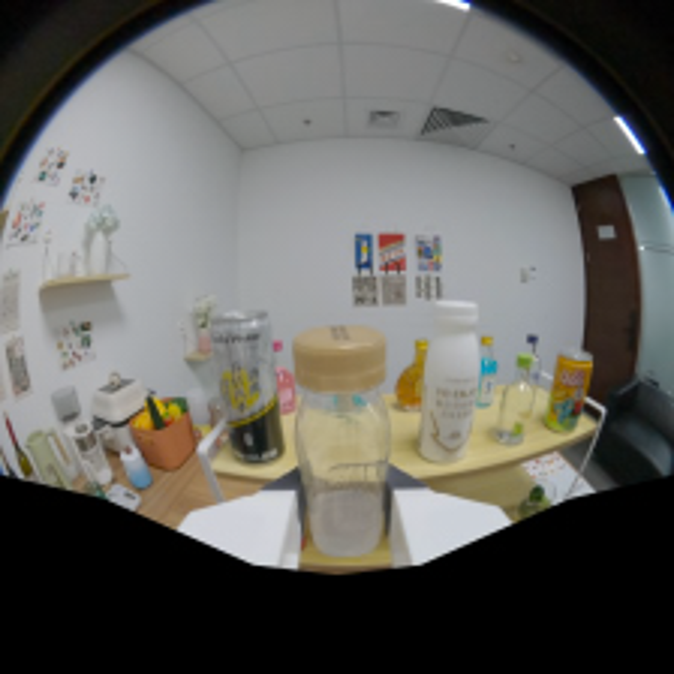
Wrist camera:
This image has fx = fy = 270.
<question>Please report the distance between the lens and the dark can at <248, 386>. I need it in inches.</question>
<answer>8.1 inches</answer>
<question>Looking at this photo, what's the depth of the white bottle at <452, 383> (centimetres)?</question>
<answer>19.8 centimetres</answer>
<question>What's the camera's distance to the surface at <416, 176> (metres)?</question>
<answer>1.792 metres</answer>
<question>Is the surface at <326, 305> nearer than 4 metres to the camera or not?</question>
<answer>yes</answer>
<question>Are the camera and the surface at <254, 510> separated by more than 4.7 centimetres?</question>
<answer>yes</answer>
